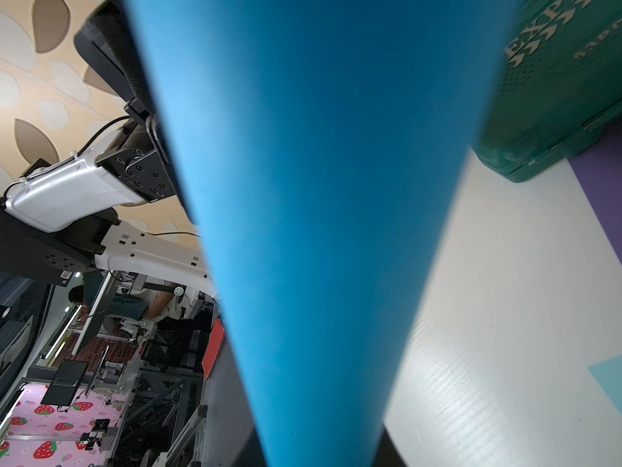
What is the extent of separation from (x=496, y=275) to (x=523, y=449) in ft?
0.40

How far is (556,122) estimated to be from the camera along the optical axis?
0.683 feet

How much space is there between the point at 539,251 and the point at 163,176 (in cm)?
34.2

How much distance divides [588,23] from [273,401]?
0.34 metres

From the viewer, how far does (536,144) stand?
21.9cm

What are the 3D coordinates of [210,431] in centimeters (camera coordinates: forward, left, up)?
(71.5, 27.3, -50.2)

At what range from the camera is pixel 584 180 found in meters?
0.21

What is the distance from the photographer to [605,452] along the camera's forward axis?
0.16m

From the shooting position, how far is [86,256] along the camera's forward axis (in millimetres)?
369

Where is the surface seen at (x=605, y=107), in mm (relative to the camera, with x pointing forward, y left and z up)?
(196, -223, 89)

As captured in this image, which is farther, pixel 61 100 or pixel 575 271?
pixel 61 100

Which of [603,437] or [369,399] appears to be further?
[603,437]

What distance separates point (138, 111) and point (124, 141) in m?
0.04

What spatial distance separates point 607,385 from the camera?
0.17 m

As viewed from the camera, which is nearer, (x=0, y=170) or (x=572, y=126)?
(x=572, y=126)

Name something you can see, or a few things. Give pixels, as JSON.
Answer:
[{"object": "paper", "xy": [319, 202]}]

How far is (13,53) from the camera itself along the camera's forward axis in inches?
19.06

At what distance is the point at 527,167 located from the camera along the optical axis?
9.25 inches
